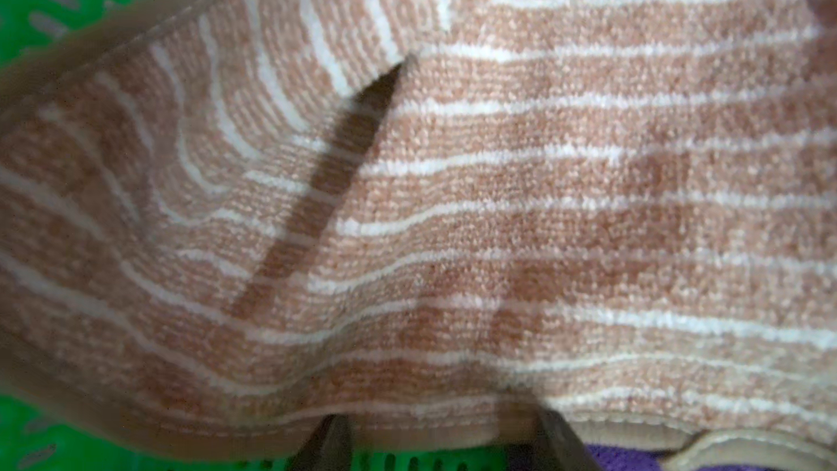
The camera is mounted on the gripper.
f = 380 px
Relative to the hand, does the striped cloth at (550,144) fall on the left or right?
right

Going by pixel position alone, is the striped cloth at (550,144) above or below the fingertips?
above

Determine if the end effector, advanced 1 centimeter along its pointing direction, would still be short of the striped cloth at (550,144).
yep

